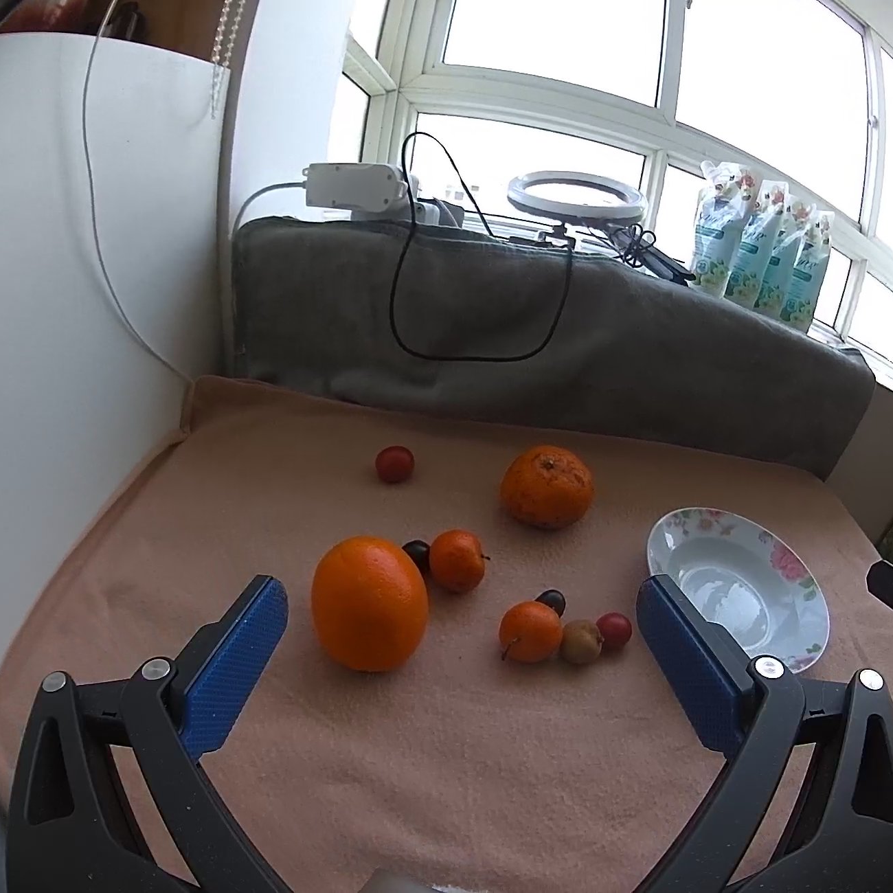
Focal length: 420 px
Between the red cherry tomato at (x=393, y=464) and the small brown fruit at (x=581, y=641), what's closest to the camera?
the small brown fruit
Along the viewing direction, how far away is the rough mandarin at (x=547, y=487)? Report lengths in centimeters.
31.0 cm
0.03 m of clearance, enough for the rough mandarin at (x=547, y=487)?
no
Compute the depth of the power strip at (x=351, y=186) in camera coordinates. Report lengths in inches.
13.7 in
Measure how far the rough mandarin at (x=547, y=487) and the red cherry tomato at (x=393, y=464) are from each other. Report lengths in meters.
0.128 m
